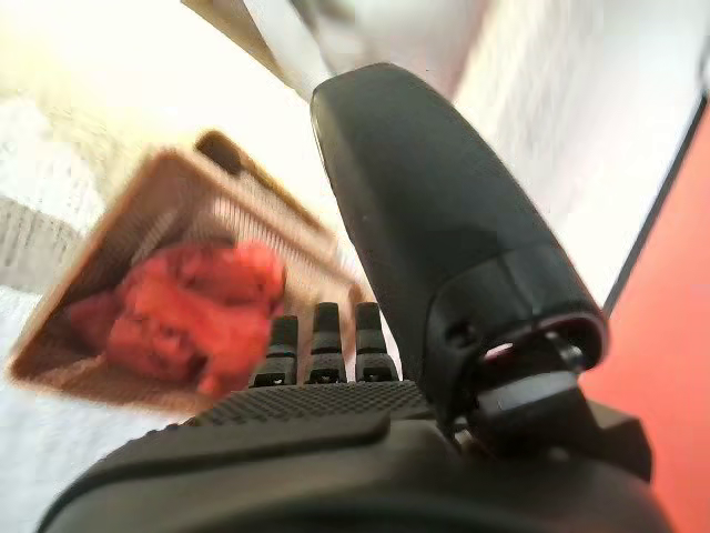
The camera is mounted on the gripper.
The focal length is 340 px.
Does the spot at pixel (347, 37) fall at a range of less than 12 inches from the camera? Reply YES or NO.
NO

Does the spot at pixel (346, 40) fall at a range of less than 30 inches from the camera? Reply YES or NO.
YES

